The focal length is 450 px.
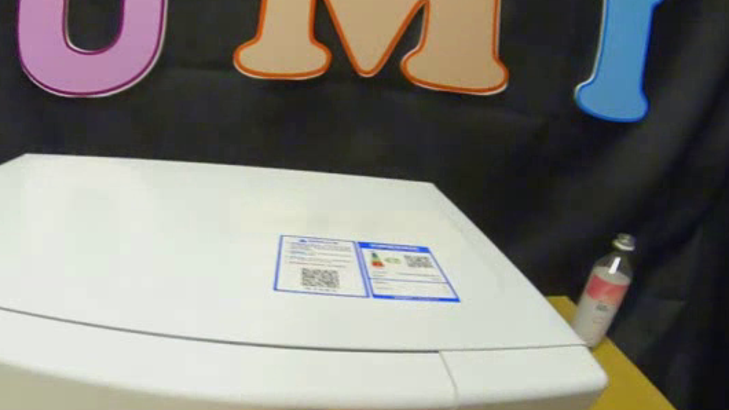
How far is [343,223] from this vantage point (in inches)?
10.40

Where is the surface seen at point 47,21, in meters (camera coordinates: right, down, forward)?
(-0.443, -0.318, 0.462)

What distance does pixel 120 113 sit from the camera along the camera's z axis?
0.522 meters

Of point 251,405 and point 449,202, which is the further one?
point 449,202

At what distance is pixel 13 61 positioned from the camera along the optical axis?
1.562ft

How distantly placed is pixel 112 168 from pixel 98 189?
0.180 feet

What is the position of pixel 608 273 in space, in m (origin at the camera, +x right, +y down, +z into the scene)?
(0.314, 0.091, 0.494)

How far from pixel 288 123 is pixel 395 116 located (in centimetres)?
13.5

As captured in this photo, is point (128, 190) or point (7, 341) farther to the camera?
point (128, 190)

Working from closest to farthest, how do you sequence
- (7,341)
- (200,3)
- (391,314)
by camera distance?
(7,341), (391,314), (200,3)

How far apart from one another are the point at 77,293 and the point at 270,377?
3.59 inches

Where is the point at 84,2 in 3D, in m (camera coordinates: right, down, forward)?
(-0.373, -0.333, 0.459)

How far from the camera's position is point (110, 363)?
0.118m

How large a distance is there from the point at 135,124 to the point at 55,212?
363 mm

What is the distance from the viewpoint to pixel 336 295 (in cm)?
18.4

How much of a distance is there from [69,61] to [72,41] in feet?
0.107

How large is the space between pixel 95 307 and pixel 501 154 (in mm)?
533

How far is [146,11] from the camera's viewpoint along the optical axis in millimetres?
469

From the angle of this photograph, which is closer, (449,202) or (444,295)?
(444,295)

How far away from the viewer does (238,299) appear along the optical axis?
0.553ft

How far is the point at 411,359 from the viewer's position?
5.90 inches

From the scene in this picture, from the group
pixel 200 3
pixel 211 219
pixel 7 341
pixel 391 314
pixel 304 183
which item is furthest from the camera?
pixel 200 3

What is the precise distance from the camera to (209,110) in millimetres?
529
